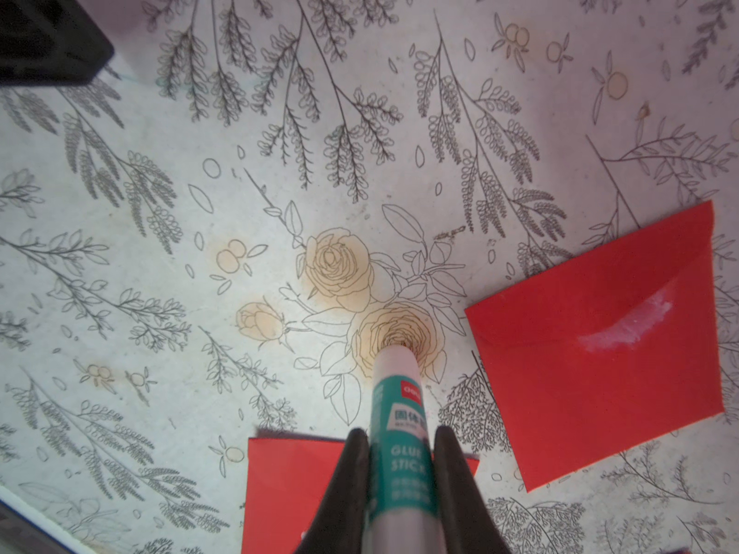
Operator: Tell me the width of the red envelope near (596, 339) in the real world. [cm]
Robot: That'd be about 10.0 centimetres.
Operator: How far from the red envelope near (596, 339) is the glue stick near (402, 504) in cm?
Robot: Somewhere around 10.6 centimetres.
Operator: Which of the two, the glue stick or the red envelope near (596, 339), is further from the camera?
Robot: The farther one is the red envelope.
